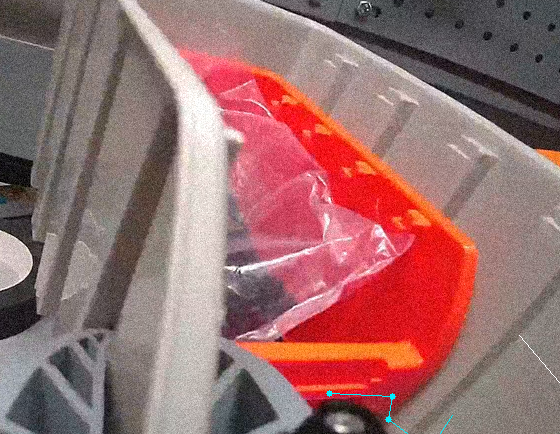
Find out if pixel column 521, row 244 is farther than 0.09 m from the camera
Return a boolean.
true
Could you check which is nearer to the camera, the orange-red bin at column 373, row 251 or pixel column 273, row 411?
pixel column 273, row 411
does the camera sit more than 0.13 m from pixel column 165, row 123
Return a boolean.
false
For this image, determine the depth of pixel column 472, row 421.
0.176 m
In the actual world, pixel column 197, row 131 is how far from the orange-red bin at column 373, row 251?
0.119 m
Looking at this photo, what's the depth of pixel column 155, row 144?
0.083 m
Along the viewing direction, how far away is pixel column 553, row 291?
0.166 m
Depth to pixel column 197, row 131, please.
0.072 m
